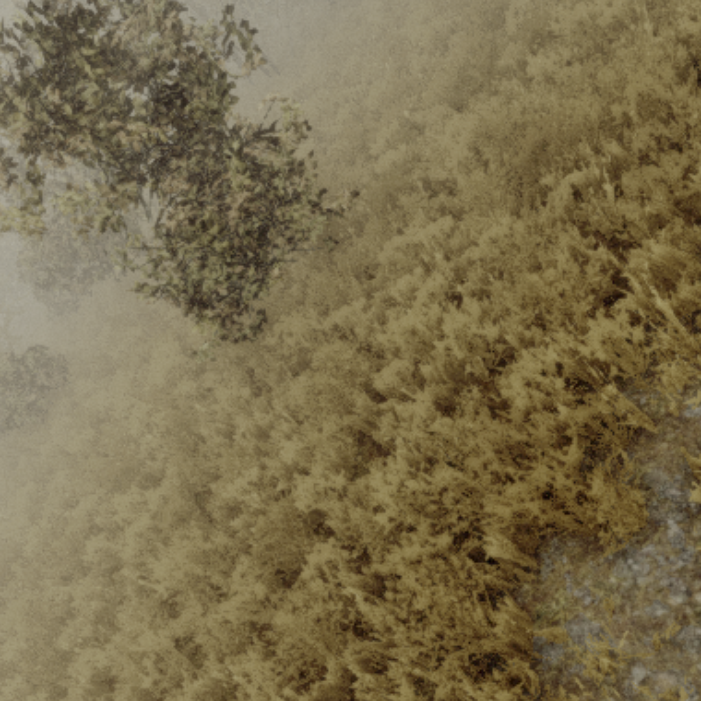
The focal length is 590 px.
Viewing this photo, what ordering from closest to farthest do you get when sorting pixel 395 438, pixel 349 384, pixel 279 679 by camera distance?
1. pixel 279 679
2. pixel 395 438
3. pixel 349 384

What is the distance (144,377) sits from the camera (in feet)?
34.8

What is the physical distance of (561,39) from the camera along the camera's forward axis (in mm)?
7817

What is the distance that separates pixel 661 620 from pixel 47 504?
9.58 metres

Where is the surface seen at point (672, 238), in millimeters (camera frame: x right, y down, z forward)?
(2260, -742, 4378)

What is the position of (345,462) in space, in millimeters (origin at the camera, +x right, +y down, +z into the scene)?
(-50, 1075, 5435)

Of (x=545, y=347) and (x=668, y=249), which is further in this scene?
(x=545, y=347)

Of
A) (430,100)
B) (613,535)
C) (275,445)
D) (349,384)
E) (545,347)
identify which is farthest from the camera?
(430,100)

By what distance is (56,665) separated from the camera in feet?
20.4

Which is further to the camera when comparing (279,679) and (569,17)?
(569,17)

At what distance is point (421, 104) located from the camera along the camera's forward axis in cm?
944

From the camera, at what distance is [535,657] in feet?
10.1

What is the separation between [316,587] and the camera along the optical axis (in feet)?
14.1

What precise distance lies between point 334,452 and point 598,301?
2517 millimetres

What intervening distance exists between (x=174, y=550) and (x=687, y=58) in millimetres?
6574

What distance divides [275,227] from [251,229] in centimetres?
120

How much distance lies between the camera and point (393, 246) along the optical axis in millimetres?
6964

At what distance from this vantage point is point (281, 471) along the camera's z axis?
5816mm

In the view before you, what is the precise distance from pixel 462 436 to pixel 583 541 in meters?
1.23

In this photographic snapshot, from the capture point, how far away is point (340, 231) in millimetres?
8745

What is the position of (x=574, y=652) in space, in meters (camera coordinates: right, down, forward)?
(1.20, 1.62, 2.98)

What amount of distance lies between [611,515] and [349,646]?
2.04 meters

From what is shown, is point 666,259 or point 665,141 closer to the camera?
point 666,259
